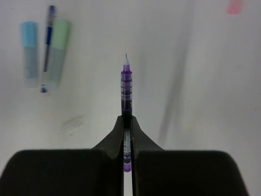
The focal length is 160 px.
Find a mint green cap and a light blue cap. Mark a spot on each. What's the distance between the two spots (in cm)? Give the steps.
Mint green cap: pixel (57, 49), depth ≈ 26.3 cm
Light blue cap: pixel (29, 34), depth ≈ 27.4 cm
Difference across the image ≈ 6.1 cm
Depth difference = 27.4 − 26.3 = 1.1 cm
Distance = √(difference across the image² + depth difference²) = √(6.1² + 1.1²) = 6.2 cm
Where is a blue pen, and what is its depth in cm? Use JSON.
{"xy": [47, 49], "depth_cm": 26.8}
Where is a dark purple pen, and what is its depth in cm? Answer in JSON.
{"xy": [126, 86], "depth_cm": 12.2}
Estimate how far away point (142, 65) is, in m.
0.228
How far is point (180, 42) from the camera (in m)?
0.213
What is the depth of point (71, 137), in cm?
26.7
